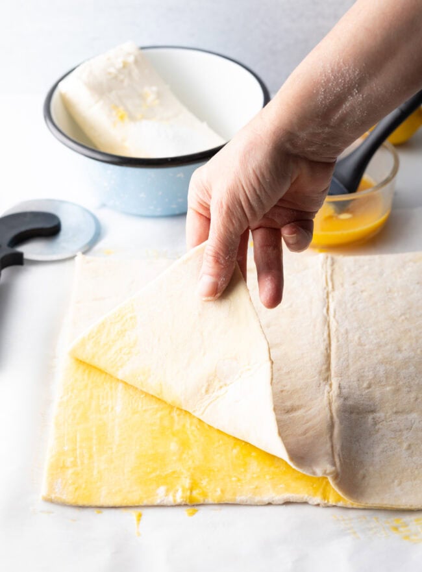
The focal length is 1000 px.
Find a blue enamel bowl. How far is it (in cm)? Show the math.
Pixel: (167, 174)
Edge pixels: (91, 184), (248, 69)
Size in the image = √((248 − 91)² + (184 − 69)²) = 195 px
Physical size ≈ 15.6 cm
Depth = focal length × physical size ÷ size in the image = 1000 × 15.6 ÷ 195 = 80.0 cm
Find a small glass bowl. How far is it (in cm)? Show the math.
Pixel: (359, 204)
Edge pixels: (324, 248), (398, 156)
Size in the image = √((398 − 324)² + (248 − 156)²) = 118 px
Physical size ≈ 8.9 cm
Depth = focal length × physical size ÷ size in the image = 1000 × 8.9 ÷ 118 = 75.4 cm
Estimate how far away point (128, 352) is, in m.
0.64
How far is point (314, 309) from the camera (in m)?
0.69
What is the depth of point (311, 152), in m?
0.60
